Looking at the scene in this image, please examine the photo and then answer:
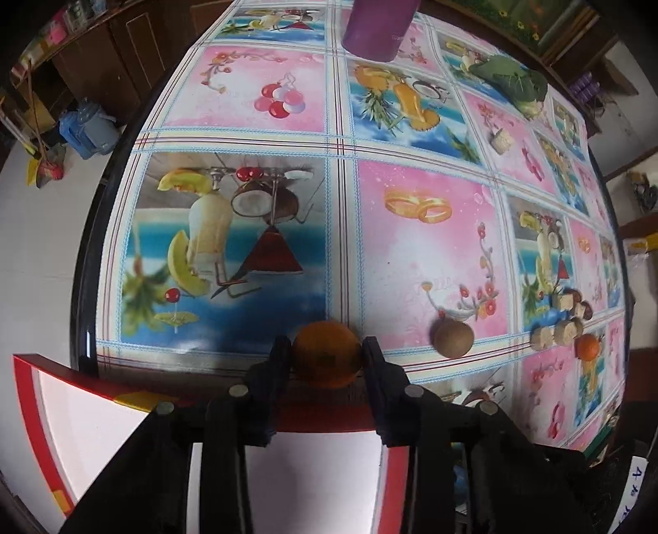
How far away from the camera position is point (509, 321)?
0.159 meters

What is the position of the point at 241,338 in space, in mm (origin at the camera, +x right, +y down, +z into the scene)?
(-46, 33, 128)

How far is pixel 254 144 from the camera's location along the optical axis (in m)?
0.149

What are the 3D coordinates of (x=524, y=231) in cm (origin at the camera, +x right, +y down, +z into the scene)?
(18.2, -4.3, 17.8)

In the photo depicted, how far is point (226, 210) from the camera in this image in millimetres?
138

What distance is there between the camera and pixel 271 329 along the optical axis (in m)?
0.132

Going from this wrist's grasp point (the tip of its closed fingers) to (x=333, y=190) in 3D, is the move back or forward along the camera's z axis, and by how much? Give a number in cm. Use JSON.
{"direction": "forward", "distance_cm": 2.2}

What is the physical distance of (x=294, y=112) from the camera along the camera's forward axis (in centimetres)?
16.0

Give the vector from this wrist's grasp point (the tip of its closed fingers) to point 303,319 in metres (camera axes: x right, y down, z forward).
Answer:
(-0.012, -0.012, 0.006)

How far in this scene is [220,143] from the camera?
14.3 cm

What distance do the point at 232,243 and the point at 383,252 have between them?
89 mm

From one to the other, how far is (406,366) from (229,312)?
10.6 centimetres

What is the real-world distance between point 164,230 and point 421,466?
0.525 ft

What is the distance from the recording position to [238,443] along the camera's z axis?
0.183 feet

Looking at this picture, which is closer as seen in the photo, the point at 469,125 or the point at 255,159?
the point at 255,159

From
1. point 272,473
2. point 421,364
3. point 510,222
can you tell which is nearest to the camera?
point 272,473

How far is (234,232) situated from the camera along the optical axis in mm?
137

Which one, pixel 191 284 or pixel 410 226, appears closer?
pixel 191 284

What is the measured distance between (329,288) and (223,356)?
0.229ft

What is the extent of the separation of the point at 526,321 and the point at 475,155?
0.506ft

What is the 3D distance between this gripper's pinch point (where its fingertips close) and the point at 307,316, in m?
0.018

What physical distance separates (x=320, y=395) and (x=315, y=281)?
6.4 cm

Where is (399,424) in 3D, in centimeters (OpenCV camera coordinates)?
(2.3, 4.7, 6.9)

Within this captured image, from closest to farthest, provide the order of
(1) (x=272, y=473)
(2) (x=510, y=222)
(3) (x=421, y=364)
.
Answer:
1. (1) (x=272, y=473)
2. (3) (x=421, y=364)
3. (2) (x=510, y=222)

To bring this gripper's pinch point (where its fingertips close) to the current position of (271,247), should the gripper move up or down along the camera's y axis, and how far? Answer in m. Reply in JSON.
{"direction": "up", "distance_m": 0.052}

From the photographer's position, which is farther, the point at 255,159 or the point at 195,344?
the point at 255,159

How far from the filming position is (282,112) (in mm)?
158
